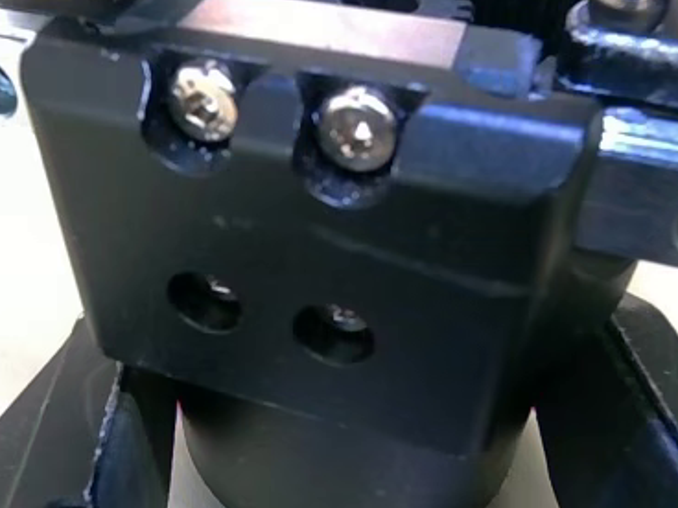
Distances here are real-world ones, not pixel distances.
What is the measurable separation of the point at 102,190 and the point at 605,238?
0.037m

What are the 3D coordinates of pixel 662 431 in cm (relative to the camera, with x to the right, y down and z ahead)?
(2.7, 1.5, 6.4)

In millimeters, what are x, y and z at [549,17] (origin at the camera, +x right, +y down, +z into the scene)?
(19, -22, 67)

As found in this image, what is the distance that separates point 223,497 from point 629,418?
4.8 centimetres

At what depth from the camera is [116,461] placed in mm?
63

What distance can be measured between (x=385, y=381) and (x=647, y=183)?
0.077 ft

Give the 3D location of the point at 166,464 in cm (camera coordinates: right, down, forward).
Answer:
(-1.9, 2.3, 7.9)

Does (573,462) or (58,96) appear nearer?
(58,96)

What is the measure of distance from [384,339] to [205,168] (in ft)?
0.058

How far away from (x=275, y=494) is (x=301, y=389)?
2.6 centimetres

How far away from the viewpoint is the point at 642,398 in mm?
66

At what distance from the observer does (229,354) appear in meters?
0.057

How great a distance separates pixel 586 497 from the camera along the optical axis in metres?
0.074

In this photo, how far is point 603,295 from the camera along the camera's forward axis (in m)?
0.064

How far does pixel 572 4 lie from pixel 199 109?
0.037 metres

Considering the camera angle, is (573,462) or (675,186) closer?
(675,186)

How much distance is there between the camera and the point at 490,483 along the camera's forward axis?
0.085m

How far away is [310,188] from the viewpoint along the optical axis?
0.159 ft

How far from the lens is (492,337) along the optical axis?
0.051 m

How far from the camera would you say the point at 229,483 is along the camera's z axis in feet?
0.270
